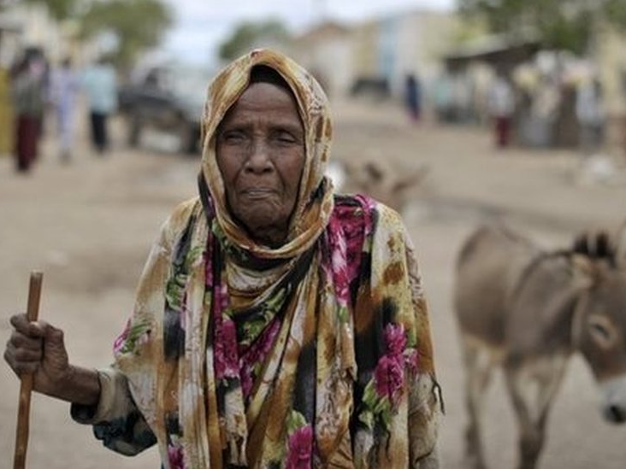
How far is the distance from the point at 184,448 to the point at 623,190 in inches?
667

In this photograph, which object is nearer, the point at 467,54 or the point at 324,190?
the point at 324,190

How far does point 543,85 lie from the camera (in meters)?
30.0

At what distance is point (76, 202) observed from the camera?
45.7 feet

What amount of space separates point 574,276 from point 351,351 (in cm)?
339

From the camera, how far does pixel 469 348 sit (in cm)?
648

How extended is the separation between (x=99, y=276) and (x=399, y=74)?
65.8 meters

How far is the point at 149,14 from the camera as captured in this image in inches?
2897

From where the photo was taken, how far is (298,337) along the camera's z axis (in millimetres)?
2182

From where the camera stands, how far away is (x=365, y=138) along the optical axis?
28.9 m

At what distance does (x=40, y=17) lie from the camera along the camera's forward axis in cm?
5463

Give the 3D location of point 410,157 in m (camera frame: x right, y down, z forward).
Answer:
(2.15, -1.71, 23.70)

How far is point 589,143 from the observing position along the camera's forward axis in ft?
83.0

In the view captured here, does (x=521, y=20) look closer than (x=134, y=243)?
No

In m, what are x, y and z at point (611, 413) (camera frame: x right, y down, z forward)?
(1.37, 0.82, 4.95)

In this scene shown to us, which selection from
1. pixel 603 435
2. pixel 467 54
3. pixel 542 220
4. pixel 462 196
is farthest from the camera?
pixel 467 54

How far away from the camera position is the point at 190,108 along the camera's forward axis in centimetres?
2187

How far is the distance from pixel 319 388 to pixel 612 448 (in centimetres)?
424

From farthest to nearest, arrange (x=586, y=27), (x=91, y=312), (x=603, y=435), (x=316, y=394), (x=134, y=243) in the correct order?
1. (x=586, y=27)
2. (x=134, y=243)
3. (x=91, y=312)
4. (x=603, y=435)
5. (x=316, y=394)

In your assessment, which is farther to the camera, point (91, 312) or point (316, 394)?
point (91, 312)

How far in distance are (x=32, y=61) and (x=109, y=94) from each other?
2.70 metres

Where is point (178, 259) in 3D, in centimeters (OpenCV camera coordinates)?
(-29, 5, 226)

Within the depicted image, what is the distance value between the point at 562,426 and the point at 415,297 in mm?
4395
